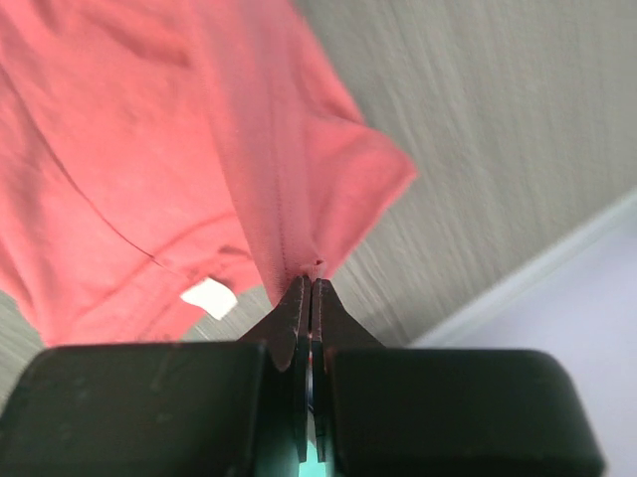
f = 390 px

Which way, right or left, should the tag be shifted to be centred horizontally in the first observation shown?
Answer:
Right
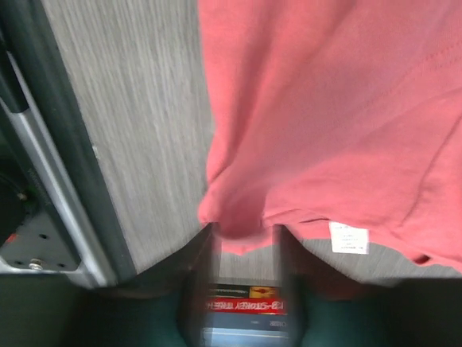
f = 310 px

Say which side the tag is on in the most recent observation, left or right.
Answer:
Right
